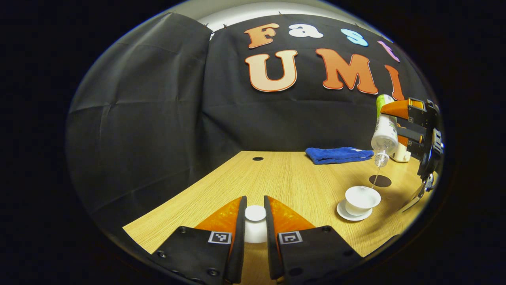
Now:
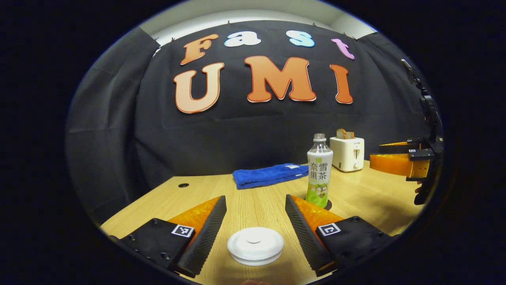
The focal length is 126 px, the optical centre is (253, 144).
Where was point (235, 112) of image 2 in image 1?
[312, 95]
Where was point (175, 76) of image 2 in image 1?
[246, 58]
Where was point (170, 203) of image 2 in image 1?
[252, 174]
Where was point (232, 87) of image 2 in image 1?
[308, 72]
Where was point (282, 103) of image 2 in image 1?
[351, 93]
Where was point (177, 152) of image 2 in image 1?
[251, 128]
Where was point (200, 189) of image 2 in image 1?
[277, 163]
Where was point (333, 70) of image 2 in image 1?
[388, 70]
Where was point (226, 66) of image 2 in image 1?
[299, 53]
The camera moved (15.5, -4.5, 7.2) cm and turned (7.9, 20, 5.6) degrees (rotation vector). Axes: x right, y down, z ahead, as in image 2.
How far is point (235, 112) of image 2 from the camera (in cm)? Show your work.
Same point in image 1: (312, 95)
Lens distortion: too large to triangulate
Depth ≈ 60.0 cm
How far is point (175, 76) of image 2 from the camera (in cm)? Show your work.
Same point in image 1: (246, 58)
Lens distortion: too large to triangulate
Depth ≈ 54.1 cm
